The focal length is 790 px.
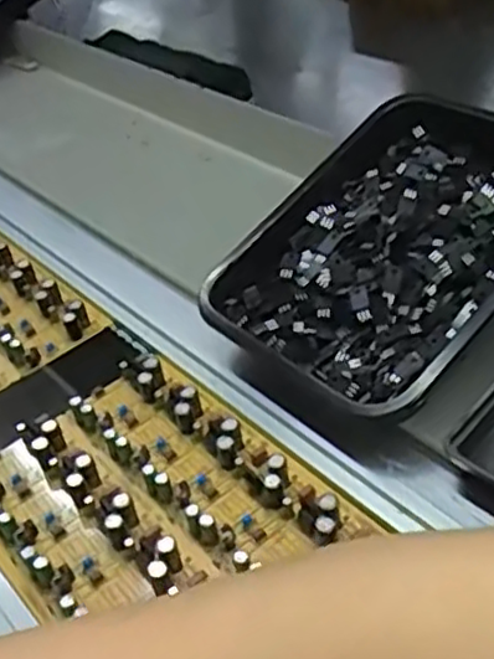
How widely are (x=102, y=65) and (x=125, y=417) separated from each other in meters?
0.441

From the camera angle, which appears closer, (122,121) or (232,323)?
(232,323)

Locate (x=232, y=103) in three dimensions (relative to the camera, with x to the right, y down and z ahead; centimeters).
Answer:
(-1.2, -19.3, 68.0)

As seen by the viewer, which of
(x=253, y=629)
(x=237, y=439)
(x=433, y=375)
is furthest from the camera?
(x=237, y=439)

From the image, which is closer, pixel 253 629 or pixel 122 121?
pixel 253 629

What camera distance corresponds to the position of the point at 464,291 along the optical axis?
0.425 metres

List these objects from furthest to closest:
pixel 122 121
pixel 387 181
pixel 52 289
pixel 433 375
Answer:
1. pixel 122 121
2. pixel 52 289
3. pixel 387 181
4. pixel 433 375

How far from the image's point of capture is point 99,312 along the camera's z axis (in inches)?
21.47

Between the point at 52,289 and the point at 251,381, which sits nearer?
the point at 251,381

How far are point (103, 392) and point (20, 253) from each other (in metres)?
0.177

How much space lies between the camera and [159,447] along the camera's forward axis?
43.9cm

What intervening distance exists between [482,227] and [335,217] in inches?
3.49

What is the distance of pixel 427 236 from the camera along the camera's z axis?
0.448 metres

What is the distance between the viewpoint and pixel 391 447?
1.330 feet

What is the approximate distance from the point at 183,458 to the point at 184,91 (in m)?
0.384

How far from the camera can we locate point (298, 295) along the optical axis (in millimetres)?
463

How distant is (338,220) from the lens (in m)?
0.478

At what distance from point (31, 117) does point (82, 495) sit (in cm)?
48.9

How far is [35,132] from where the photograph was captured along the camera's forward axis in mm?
752

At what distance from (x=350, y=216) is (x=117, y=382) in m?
0.175

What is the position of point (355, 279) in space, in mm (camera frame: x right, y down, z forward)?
(63, -29, 457)

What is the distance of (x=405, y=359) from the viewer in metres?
0.409

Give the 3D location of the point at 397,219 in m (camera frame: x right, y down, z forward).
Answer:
(0.089, -0.065, 0.461)
